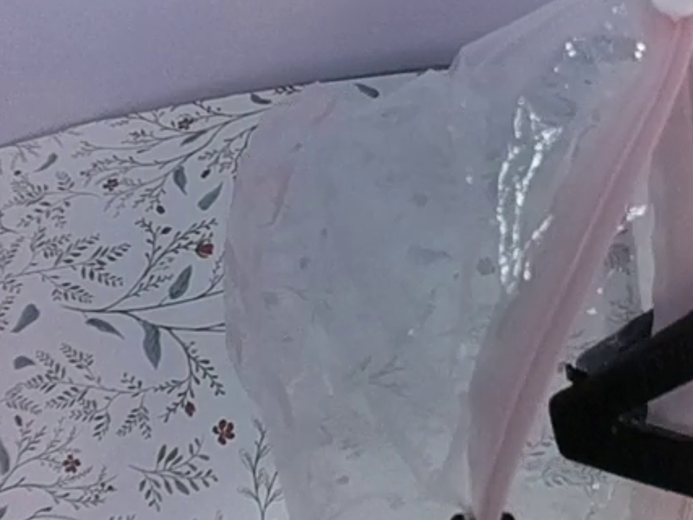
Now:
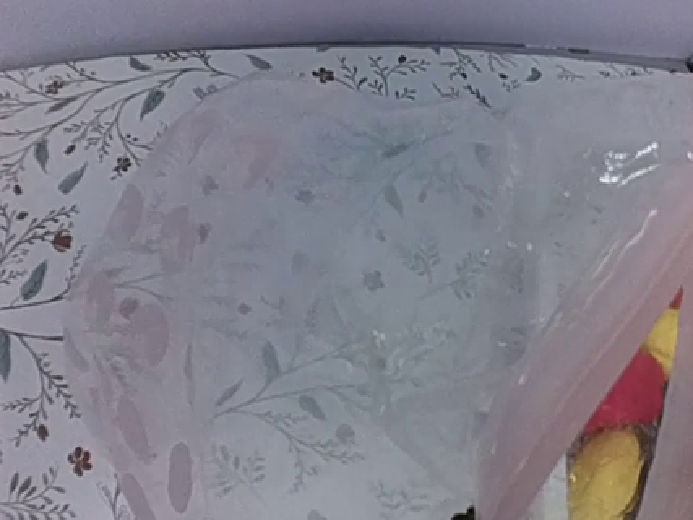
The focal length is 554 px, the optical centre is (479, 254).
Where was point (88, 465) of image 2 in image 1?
[231, 435]
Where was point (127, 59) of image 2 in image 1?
[248, 95]
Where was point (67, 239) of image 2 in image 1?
[209, 247]
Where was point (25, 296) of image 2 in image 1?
[172, 296]
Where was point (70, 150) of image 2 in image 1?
[206, 174]
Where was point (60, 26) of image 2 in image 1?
[186, 71]
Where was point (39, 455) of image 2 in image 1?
[186, 428]
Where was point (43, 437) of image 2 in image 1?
[190, 413]
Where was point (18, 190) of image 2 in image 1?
[161, 210]
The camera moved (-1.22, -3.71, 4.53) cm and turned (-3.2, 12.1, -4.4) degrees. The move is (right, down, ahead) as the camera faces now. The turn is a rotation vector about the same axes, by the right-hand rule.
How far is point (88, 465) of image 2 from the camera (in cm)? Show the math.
Same point in image 1: (231, 435)
Lens distortion: too large to triangulate
Depth ≈ 26.2 cm
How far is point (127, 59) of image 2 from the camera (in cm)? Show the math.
Same point in image 1: (248, 95)
Lens distortion: too large to triangulate
Depth ≈ 38.5 cm
